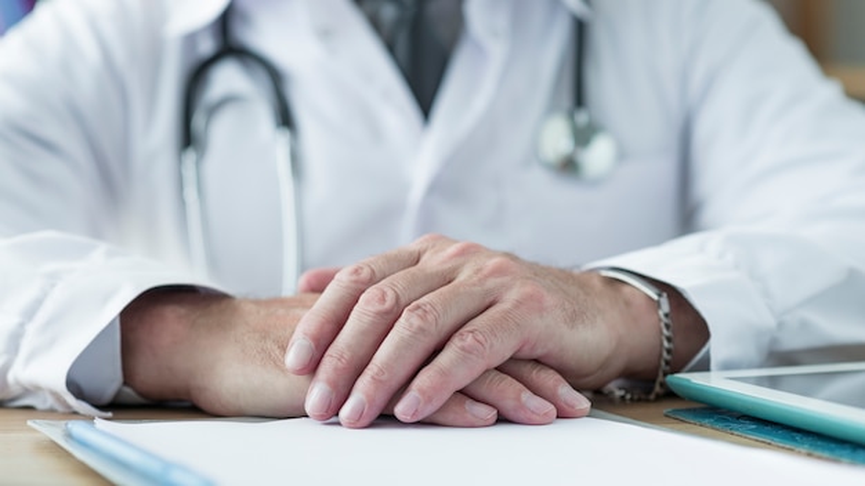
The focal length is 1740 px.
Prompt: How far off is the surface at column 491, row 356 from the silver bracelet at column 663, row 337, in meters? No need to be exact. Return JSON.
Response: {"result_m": 0.12}

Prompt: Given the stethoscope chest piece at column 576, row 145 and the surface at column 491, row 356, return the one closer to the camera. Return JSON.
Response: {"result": "surface at column 491, row 356"}

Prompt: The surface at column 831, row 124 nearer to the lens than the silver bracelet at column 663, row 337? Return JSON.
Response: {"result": false}

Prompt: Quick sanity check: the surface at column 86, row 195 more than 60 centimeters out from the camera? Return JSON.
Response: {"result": true}

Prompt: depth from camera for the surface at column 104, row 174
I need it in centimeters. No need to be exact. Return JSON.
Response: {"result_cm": 118}

